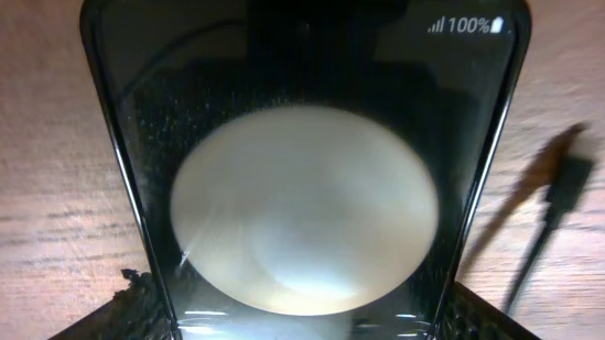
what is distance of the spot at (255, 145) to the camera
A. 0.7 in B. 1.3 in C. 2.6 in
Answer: C
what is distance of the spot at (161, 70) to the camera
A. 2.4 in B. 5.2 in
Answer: A
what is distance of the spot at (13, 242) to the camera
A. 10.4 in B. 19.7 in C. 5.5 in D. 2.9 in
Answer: C
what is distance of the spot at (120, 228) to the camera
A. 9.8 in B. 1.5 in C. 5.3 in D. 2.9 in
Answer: C
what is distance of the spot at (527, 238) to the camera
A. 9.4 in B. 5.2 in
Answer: B
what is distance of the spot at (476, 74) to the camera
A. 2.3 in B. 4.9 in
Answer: A
